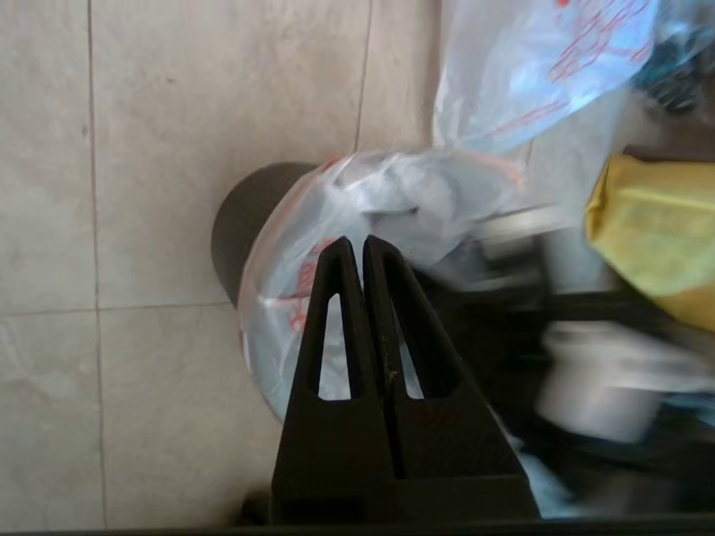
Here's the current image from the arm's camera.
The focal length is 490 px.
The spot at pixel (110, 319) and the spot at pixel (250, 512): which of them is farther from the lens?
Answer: Comparing the spot at pixel (110, 319) with the spot at pixel (250, 512), the object at greater depth is the spot at pixel (250, 512).
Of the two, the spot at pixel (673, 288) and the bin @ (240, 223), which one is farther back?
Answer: Out of the spot at pixel (673, 288) and the bin @ (240, 223), the one further from the camera is the spot at pixel (673, 288).
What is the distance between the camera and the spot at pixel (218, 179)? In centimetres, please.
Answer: The distance from the camera to the spot at pixel (218, 179) is 54.6 centimeters.
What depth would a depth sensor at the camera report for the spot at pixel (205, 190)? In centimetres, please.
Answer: From the lens, the spot at pixel (205, 190) is about 54.2 centimeters away.
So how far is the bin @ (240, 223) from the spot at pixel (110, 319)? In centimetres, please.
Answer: The segment joining the bin @ (240, 223) and the spot at pixel (110, 319) has a length of 19.7 centimeters.
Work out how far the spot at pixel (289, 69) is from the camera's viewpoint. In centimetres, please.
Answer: The picture puts the spot at pixel (289, 69) at a depth of 55.3 centimeters.
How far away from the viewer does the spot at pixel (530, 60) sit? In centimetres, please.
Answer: Measured from the camera, the spot at pixel (530, 60) is 60.5 centimeters away.
